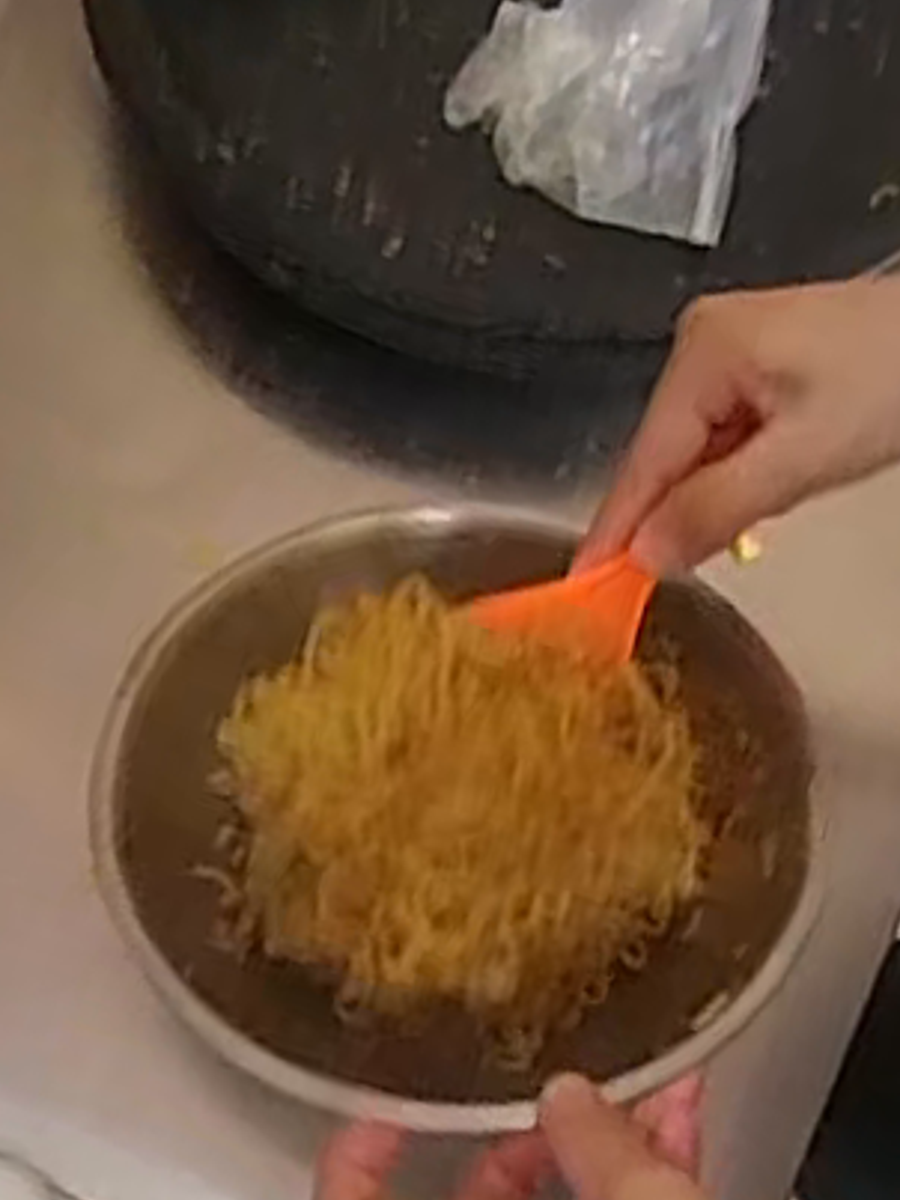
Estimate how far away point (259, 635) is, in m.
0.441
